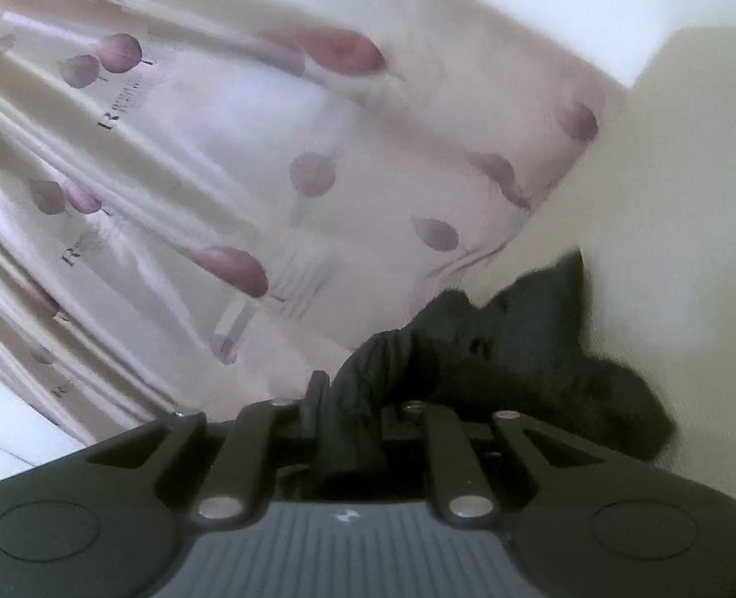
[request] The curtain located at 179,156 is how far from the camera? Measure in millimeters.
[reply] 682 mm
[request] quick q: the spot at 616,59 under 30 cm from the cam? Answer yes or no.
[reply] No
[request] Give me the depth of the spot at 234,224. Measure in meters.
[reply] 0.724 m
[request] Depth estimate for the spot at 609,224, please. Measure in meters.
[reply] 0.428 m
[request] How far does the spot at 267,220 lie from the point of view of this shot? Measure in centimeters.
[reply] 72.7 cm
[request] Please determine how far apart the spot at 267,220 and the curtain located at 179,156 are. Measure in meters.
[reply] 0.202 m
